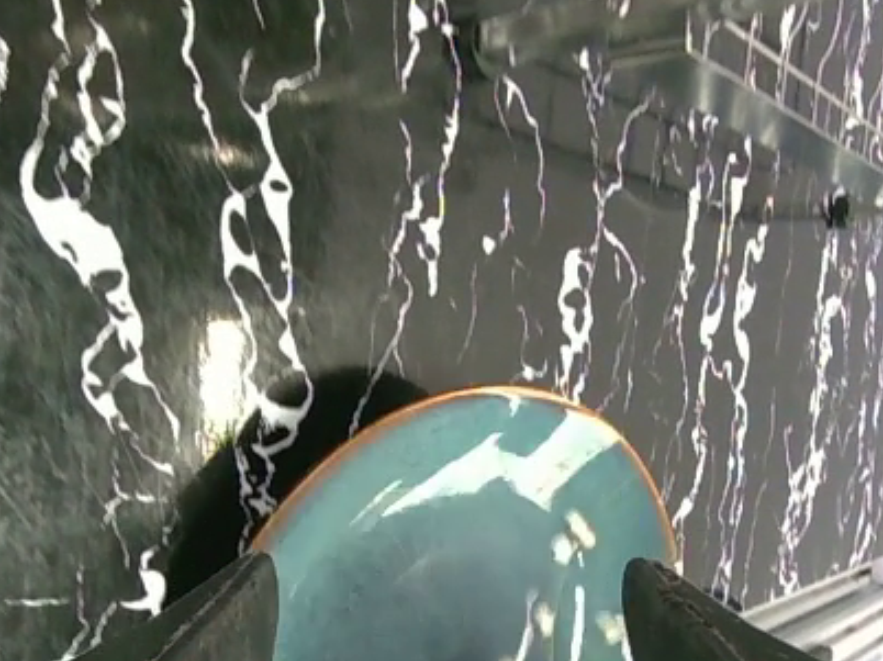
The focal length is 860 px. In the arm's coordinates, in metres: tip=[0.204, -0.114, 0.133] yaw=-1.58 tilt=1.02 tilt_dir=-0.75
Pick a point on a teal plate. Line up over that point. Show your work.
Teal plate: at (442, 510)
Where the gripper would land: (115, 461)
Gap right in the picture ≈ 0.106 m
Gap up in the picture ≈ -0.029 m
Picture right, in the arm's axes = (cos(yaw), sin(yaw)) = (cos(-1.58), sin(-1.58)) = (-0.009, -1.000)
Picture up, in the arm's axes = (-sin(yaw), cos(yaw)) = (1.000, -0.009)
Move = gap right × picture right + gap up × picture up = 0.106 × (-0.009, -1.000) + (-0.029) × (1.000, -0.009) = (-0.030, -0.106) m
Goal = tip + move = (0.204, -0.114) + (-0.030, -0.106) = (0.174, -0.220) m
Length of the move = √((-0.030)² + (-0.106)²) = 0.110 m
Lined up already (within 0.02 m)? 0.110 ≥ 0.02, so no
